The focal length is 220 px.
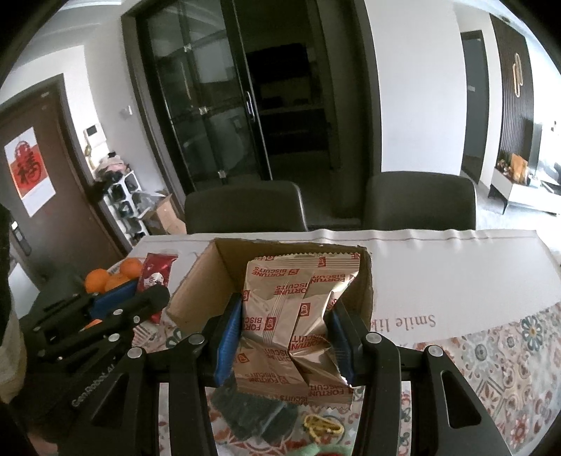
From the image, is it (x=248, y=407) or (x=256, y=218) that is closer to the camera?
(x=248, y=407)

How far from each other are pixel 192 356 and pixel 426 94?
4.659ft

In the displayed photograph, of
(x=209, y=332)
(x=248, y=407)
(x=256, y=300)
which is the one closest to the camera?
(x=209, y=332)

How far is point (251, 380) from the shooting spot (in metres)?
0.096

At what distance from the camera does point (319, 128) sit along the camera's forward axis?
2.567m

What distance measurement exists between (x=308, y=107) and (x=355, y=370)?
9.594 feet

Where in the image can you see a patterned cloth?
[508, 358]

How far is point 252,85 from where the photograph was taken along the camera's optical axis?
1070 millimetres

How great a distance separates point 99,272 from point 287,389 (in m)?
0.563

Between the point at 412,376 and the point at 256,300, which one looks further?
the point at 256,300

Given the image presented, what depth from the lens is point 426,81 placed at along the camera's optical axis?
75.1 cm

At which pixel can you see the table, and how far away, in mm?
(456, 281), 345 mm

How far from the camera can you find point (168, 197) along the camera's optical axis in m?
1.553

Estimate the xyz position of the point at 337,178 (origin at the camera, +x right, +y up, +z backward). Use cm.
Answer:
(40.1, 47.5, -154.3)

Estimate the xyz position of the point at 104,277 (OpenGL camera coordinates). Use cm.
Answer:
(-45.2, -9.1, -40.2)

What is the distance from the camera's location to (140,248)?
0.641 meters

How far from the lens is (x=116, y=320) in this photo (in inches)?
3.47

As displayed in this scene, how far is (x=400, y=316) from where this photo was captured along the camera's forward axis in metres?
0.328

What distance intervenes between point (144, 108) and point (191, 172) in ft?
2.197
